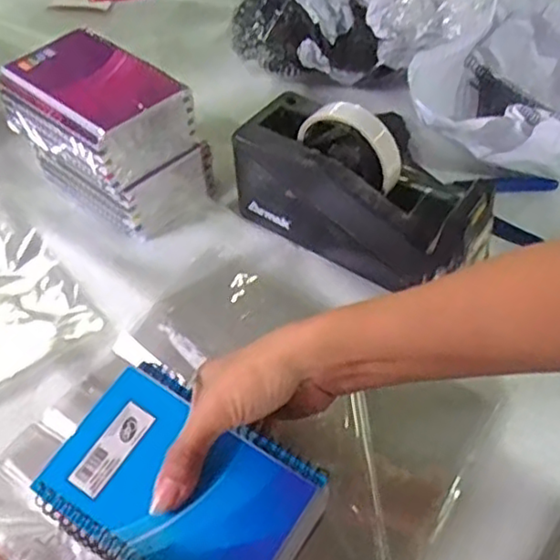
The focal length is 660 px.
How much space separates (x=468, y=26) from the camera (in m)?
0.581

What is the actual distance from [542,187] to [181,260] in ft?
1.061

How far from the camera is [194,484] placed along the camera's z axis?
0.352 metres

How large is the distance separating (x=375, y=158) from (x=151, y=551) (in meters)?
0.291

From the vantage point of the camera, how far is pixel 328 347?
35.2cm

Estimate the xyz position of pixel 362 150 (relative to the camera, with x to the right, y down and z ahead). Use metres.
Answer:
(0.060, -0.094, 0.470)

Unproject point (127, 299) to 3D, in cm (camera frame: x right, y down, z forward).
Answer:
(-11.5, 1.5, 50.9)

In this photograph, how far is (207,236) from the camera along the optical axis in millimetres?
549

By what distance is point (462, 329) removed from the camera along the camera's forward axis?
31.9 cm

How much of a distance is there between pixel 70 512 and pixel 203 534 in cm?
7.2

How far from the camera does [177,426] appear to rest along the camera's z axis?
1.228 feet

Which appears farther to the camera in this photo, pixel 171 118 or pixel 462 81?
pixel 462 81

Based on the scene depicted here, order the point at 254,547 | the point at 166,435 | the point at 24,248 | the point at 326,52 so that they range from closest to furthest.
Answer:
1. the point at 254,547
2. the point at 166,435
3. the point at 24,248
4. the point at 326,52

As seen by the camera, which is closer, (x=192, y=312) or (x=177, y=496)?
(x=177, y=496)

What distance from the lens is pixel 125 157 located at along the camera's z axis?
50.0 centimetres

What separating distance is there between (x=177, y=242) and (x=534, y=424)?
0.309 m

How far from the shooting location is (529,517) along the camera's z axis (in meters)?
0.393

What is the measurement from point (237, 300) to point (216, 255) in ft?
0.165

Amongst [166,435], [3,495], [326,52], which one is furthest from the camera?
[326,52]

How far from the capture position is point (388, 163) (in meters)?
0.467

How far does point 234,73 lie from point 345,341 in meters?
0.417

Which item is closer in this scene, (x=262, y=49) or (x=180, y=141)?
(x=180, y=141)

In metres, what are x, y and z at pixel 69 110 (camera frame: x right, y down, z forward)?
(-0.152, -0.123, 0.489)
